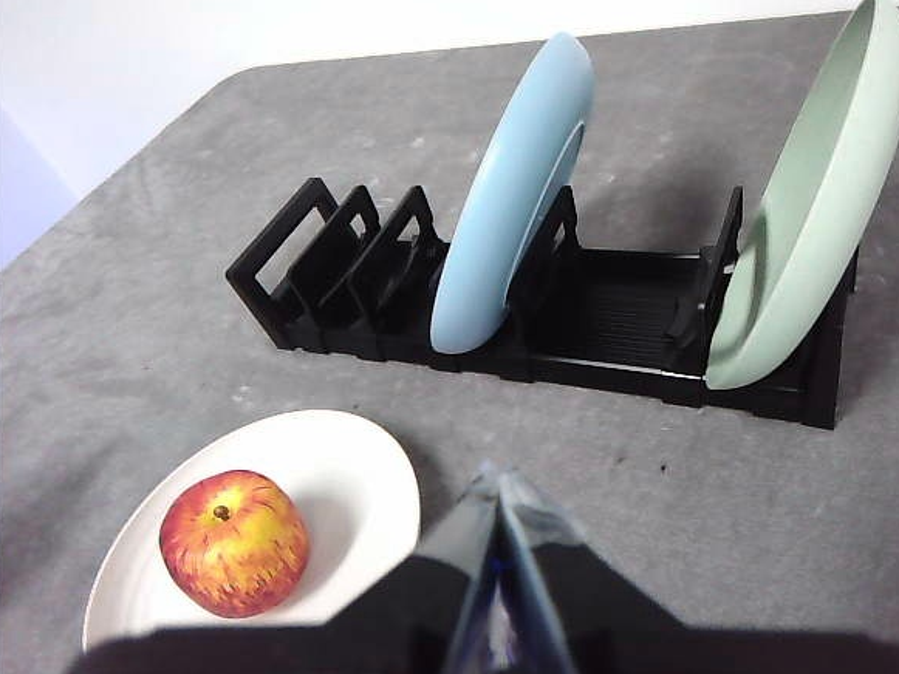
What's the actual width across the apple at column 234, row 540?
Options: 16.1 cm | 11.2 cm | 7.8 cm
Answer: 7.8 cm
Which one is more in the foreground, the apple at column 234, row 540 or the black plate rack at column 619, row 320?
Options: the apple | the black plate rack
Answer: the apple
